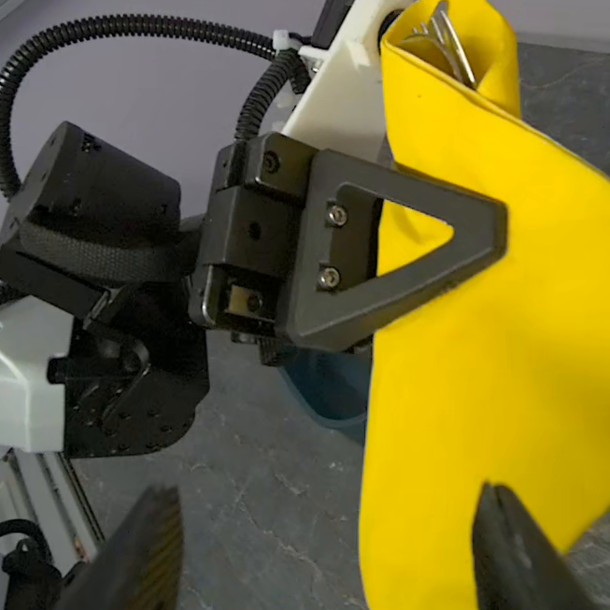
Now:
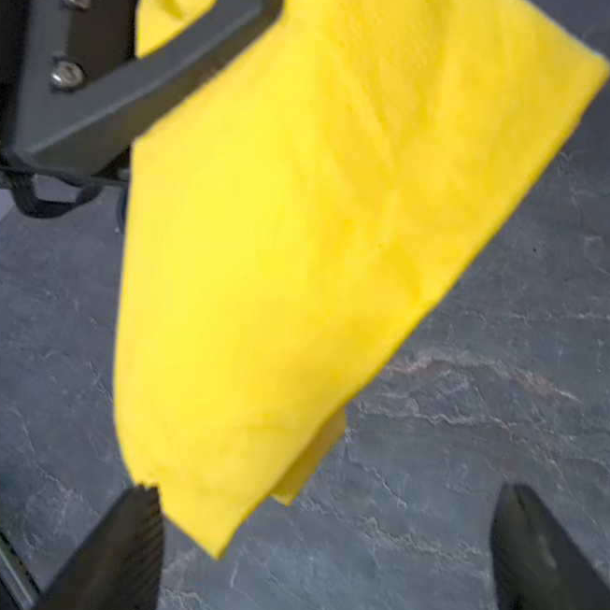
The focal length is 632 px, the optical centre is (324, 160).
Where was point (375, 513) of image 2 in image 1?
out of view
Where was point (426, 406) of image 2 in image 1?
hidden
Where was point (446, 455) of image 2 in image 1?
out of view
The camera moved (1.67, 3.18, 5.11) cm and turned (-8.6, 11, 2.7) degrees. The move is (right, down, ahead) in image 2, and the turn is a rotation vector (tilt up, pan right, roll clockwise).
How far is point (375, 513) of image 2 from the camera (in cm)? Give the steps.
Match in image 1: out of view, so can't triangulate
Estimated depth ≈ 39.0 cm
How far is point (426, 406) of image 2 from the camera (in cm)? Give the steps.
Match in image 1: hidden, so can't triangulate
Estimated depth ≈ 41.4 cm
